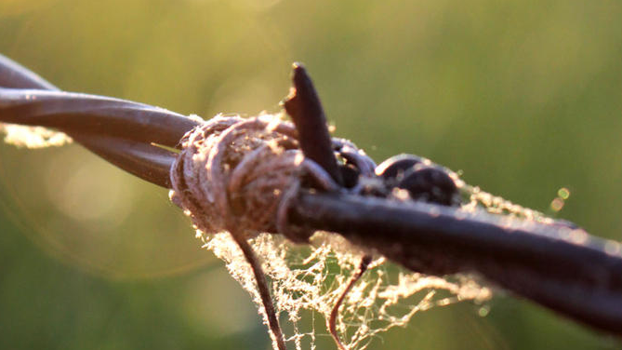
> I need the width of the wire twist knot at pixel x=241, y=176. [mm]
13 millimeters
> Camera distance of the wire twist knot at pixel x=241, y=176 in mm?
126 millimeters
